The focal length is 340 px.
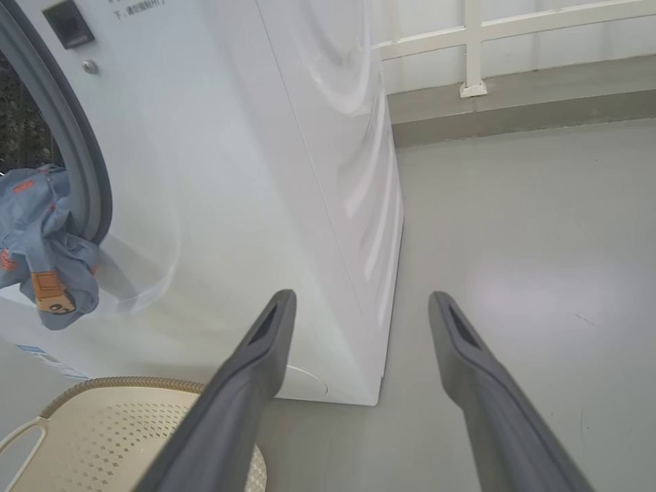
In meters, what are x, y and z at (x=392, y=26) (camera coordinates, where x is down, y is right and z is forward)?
(-0.551, 0.163, 0.824)

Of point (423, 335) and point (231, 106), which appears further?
point (423, 335)

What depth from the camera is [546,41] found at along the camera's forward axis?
831 mm

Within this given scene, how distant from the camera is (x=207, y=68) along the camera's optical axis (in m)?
0.16

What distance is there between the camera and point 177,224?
0.808 feet

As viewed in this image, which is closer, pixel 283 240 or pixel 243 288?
pixel 283 240

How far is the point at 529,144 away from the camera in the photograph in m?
0.76

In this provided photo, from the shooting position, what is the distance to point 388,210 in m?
0.53

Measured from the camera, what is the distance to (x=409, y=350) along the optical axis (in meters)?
0.48

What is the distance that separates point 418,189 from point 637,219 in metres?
0.40

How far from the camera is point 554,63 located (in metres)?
0.86

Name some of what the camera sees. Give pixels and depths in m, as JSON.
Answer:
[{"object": "machine", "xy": [222, 171], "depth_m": 0.204}, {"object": "basket", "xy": [119, 438], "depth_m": 0.465}, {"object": "white rail", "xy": [475, 40], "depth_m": 0.779}, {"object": "clothes", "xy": [17, 232], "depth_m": 0.284}]

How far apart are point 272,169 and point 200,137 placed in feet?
0.14

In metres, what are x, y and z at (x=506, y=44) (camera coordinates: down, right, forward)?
(-0.543, 0.479, 0.856)

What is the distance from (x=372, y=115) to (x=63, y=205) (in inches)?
13.69

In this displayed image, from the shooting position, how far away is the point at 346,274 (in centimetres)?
32.4

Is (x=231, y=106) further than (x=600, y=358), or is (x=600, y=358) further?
(x=600, y=358)

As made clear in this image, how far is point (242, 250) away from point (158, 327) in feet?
0.62
